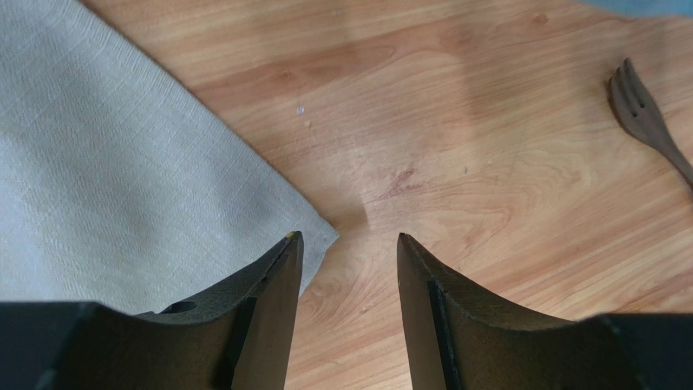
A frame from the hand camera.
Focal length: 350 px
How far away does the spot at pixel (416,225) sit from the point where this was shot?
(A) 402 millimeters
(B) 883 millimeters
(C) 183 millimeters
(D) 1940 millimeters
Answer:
(C)
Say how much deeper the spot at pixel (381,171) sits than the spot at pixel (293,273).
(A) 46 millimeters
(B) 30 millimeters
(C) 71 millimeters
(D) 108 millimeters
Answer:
(A)
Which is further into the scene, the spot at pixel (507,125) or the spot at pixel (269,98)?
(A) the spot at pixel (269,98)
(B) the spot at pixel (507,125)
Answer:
(B)
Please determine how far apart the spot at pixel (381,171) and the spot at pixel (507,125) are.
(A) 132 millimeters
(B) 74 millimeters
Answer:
(B)
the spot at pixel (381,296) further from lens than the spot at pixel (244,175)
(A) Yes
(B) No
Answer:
(A)
